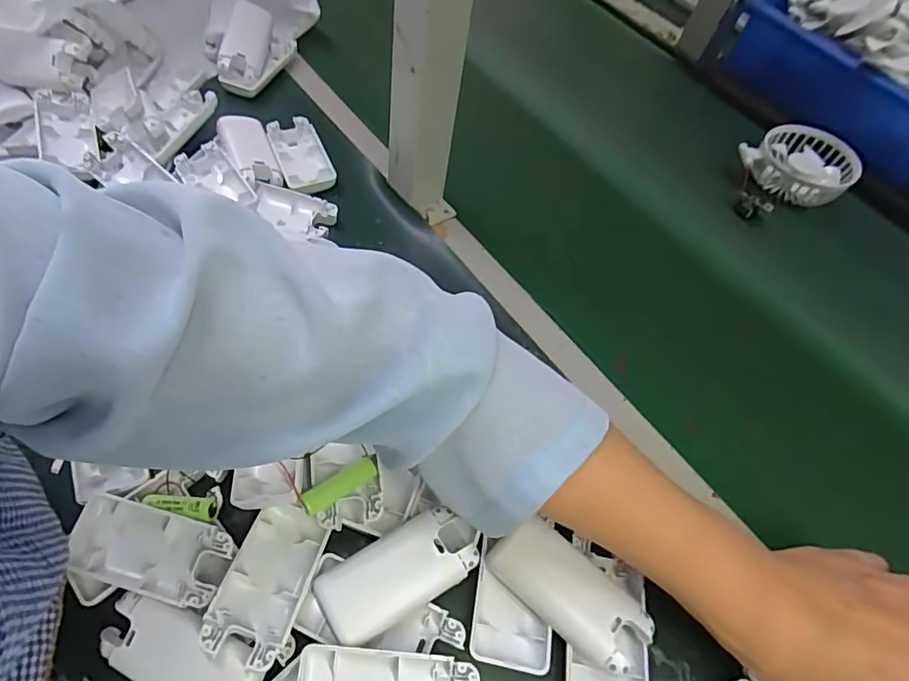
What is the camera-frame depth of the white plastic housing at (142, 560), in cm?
31.7
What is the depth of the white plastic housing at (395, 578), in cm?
31.3
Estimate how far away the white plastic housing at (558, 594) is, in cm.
31.6
